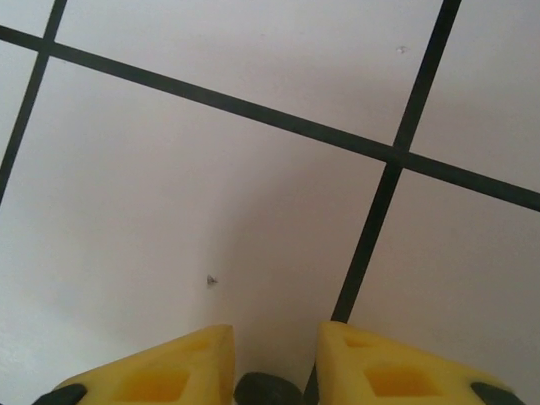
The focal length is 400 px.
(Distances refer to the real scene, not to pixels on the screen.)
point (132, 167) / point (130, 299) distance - 35 millimetres
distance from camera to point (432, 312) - 91 millimetres
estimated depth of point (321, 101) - 96 millimetres
